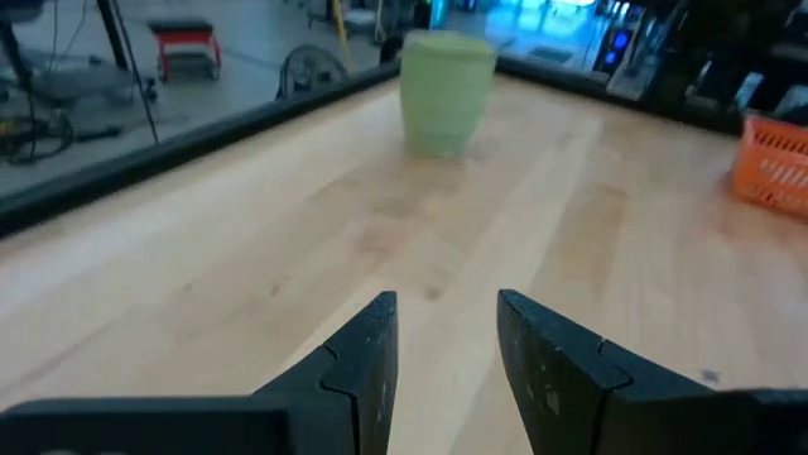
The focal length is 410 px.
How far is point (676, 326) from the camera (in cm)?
26.2
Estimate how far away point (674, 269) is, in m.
0.31
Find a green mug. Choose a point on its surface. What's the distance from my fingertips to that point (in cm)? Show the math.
Where the fingertips would meet: pixel (445, 303), depth ≈ 11.0 cm
Green mug: pixel (447, 58), depth ≈ 34.6 cm
Ahead = object depth − fingertip depth = 34.6 − 11.0 = 23.6 cm
Right of the fingertips ≈ 2.4 cm
Down from the fingertips ≈ -16.6 cm
Distance = √(ahead² + right² + down²) = √(23.6² + 2.4² + (-16.6)²) = 29.0 cm
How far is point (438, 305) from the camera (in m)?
0.26
